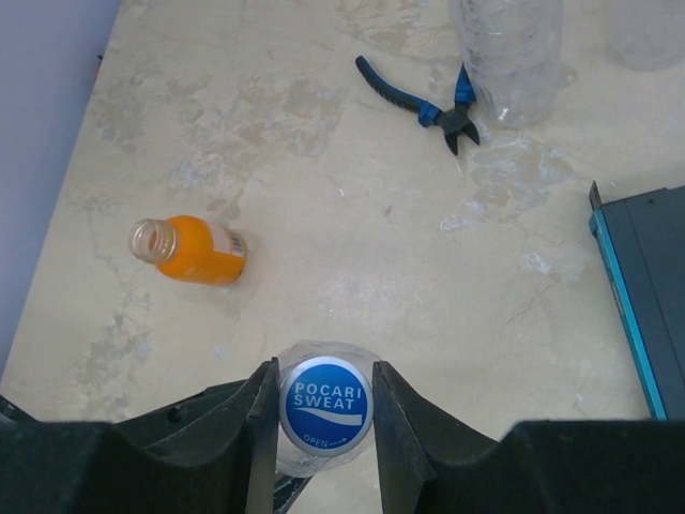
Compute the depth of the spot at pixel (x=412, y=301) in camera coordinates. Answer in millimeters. about 420 millimeters
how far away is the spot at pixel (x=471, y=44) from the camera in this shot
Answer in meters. about 0.303 meters
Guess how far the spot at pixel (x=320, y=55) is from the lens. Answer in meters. about 0.499 meters
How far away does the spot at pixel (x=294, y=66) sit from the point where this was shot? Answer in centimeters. about 51.0 centimeters
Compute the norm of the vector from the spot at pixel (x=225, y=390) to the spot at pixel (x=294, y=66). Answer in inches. about 15.2 inches
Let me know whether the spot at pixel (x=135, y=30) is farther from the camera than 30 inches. no
